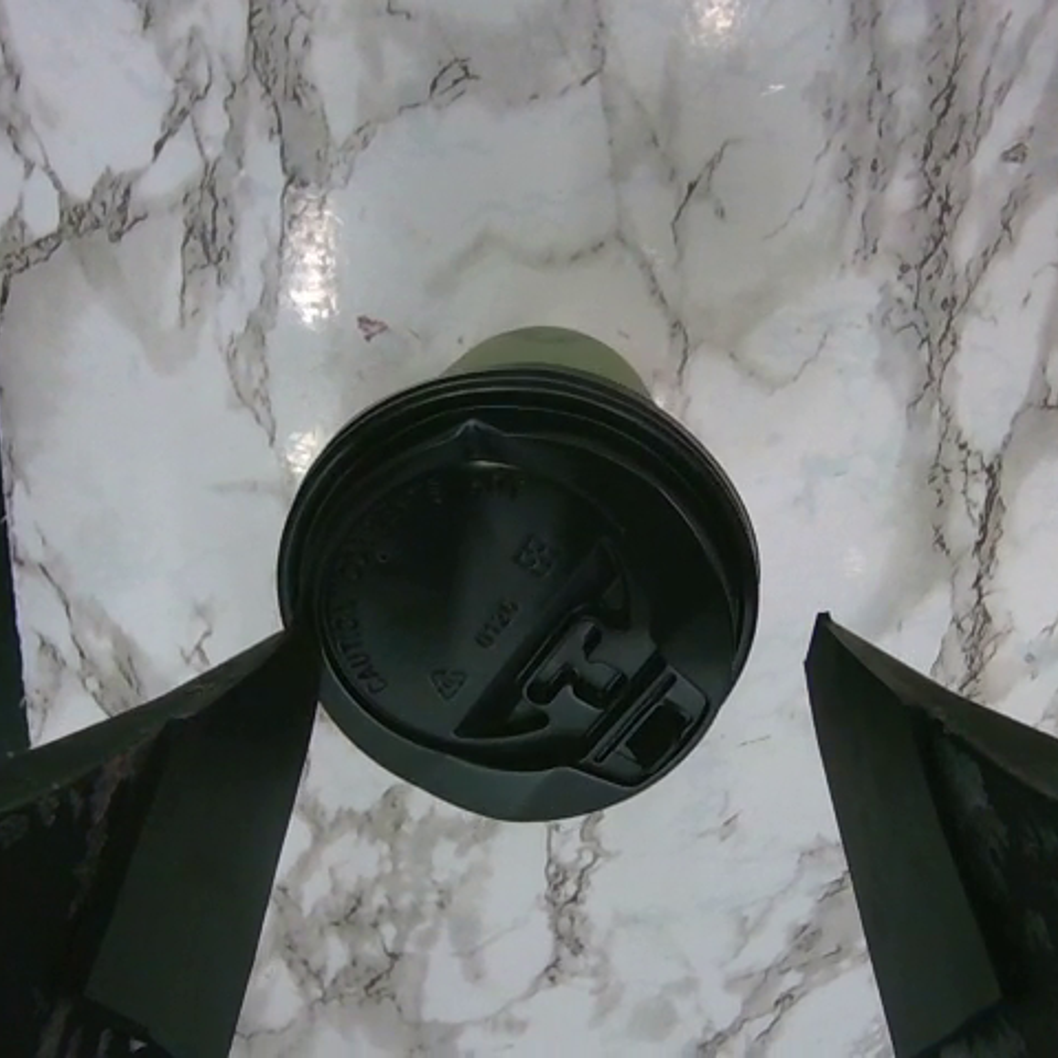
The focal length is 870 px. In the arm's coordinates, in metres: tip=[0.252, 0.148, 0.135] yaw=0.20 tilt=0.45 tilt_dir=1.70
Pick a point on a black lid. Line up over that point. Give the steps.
Black lid: at (516, 556)
Spot straight below the gripper: (559, 635)
Offset right in the picture: about -0.007 m
Offset up in the picture: about 0.015 m
Picture right, in the arm's axes = (cos(yaw), sin(yaw)) = (cos(0.20), sin(0.20)) = (0.980, 0.199)
Picture up, in the arm's axes = (-sin(yaw), cos(yaw)) = (-0.199, 0.980)
Move = offset right * picture right + offset up * picture up = -0.007 * (0.980, 0.199) + 0.015 * (-0.199, 0.980) = (-0.010, 0.013) m
Target = tip + move = (0.252, 0.148) + (-0.010, 0.013) = (0.242, 0.161) m
Distance to move = sqrt((-0.010)^2 + 0.013^2) = 0.016 m
Lined up before moving (within 0.02 m)? 0.016 < 0.02, so yes
